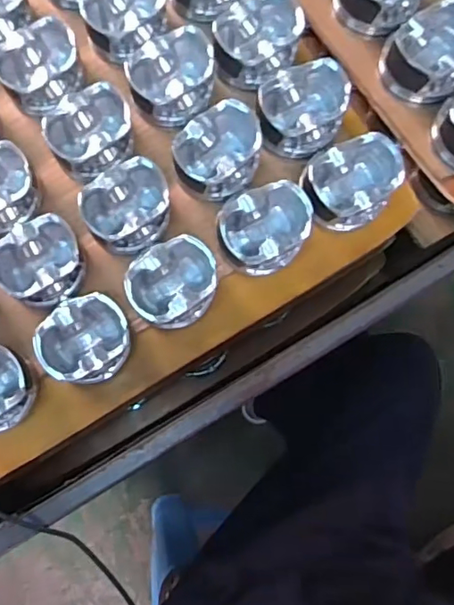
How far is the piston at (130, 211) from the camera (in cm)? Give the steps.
Endpoints: (88, 229), (167, 182)
Actual size ~ 8.6 cm
Size in pixels = sqrt((167 - 88)**2 + (229 - 182)**2) = 92 px
Focal length ~ 540 px
Distance from the camera = focal length * actual size / size in pixels = 540 * 8.6 / 92 = 50.5 cm
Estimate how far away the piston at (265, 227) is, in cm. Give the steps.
Endpoints: (216, 226), (312, 226)
Actual size ~ 9.0 cm
Size in pixels = 312 - 216 = 96 px
Distance from the camera = focal length * actual size / size in pixels = 540 * 9.0 / 96 = 50.6 cm
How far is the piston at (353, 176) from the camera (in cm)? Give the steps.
Endpoints: (310, 201), (404, 158)
Actual size ~ 9.5 cm
Size in pixels = sqrt((404 - 310)**2 + (201 - 158)**2) = 103 px
Distance from the camera = focal length * actual size / size in pixels = 540 * 9.5 / 103 = 49.8 cm
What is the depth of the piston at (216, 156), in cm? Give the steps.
Endpoints: (220, 100), (220, 202)
Actual size ~ 9.6 cm
Size in pixels = 202 - 100 = 102 px
Distance from the camera = focal length * actual size / size in pixels = 540 * 9.6 / 102 = 50.8 cm
